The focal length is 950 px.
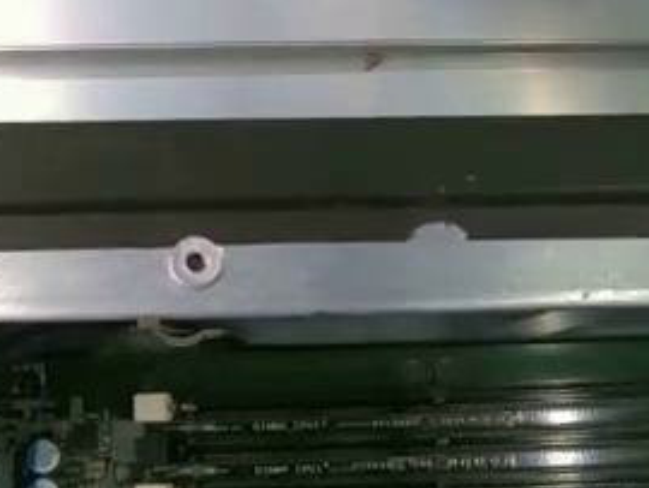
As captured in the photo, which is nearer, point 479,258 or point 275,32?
point 479,258

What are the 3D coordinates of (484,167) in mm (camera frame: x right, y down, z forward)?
(15, -7, 94)

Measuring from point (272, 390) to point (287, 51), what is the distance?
10.2cm

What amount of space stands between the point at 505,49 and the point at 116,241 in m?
0.224

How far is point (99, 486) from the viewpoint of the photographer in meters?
0.227

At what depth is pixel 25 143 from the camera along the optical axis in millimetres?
88

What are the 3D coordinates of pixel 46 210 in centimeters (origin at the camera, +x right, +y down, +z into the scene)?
(-2.6, -0.3, 8.7)

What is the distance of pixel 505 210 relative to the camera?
3.72 inches

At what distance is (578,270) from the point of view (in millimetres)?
95

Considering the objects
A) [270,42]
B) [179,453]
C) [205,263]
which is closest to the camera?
[205,263]

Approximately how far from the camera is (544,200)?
0.095 metres

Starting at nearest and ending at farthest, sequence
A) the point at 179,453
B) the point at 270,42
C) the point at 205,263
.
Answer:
1. the point at 205,263
2. the point at 179,453
3. the point at 270,42

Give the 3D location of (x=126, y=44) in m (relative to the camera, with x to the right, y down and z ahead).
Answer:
(-0.057, -0.058, 0.272)

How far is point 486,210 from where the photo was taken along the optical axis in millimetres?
94

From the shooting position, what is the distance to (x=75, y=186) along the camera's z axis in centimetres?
8.8

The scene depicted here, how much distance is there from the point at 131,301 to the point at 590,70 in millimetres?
236

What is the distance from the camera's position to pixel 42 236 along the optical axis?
8.7 cm

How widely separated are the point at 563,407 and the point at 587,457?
1.4 centimetres

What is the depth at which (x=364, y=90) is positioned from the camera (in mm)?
283

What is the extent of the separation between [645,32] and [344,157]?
9.14 inches

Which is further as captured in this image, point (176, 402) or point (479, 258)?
point (176, 402)

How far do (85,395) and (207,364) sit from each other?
3.2cm

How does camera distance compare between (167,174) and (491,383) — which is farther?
(491,383)
